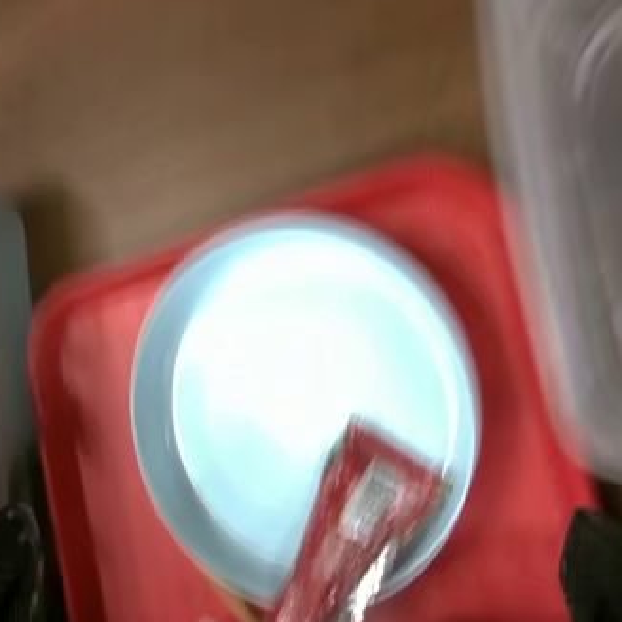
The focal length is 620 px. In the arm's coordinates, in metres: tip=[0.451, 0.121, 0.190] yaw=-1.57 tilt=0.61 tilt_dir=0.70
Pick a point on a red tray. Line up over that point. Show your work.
Red tray: at (139, 592)
Going straight down, the gripper lands at: (474, 404)
Error right in the picture ≈ -0.196 m
Error up in the picture ≈ -0.126 m
Picture right, in the arm's axes = (cos(yaw), sin(yaw)) = (cos(-1.57), sin(-1.57)) = (0.001, -1.000)
Picture up, in the arm's axes = (-sin(yaw), cos(yaw)) = (1.000, 0.001)
Move = error right · picture right + error up · picture up = -0.196 · (0.001, -1.000) + (-0.126) · (1.000, 0.001) = (-0.126, 0.196) m
Goal = tip + move = (0.451, 0.121) + (-0.126, 0.196) = (0.325, 0.317) m
Length of the move = √((-0.126)² + 0.196²) = 0.233 m
Already lined up (within 0.02 m)? 0.233 ≥ 0.02, so no
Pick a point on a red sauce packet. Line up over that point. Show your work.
Red sauce packet: at (378, 490)
Going straight down, the gripper lands at: (474, 404)
Error right in the picture ≈ -0.044 m
Error up in the picture ≈ -0.043 m
Picture right, in the arm's axes = (cos(yaw), sin(yaw)) = (cos(-1.57), sin(-1.57)) = (0.001, -1.000)
Picture up, in the arm's axes = (-sin(yaw), cos(yaw)) = (1.000, 0.001)
Move = error right · picture right + error up · picture up = -0.044 · (0.001, -1.000) + (-0.043) · (1.000, 0.001) = (-0.043, 0.044) m
Goal = tip + move = (0.451, 0.121) + (-0.043, 0.044) = (0.408, 0.165) m
Length of the move = √((-0.043)² + 0.044²) = 0.062 m
Already lined up (within 0.02 m)? 0.062 ≥ 0.02, so no
